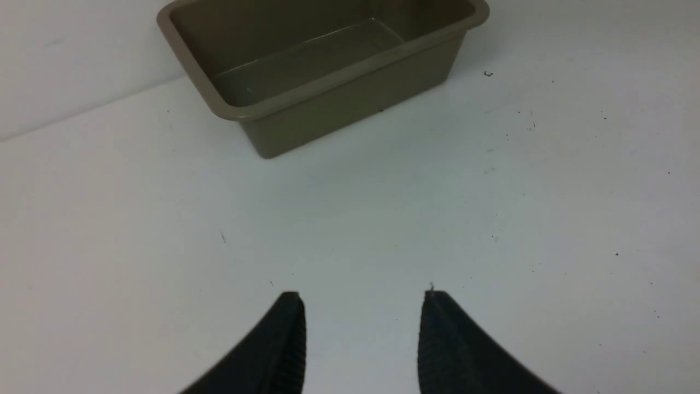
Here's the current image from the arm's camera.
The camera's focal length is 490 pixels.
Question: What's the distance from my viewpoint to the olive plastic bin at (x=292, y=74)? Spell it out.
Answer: Sixty centimetres.

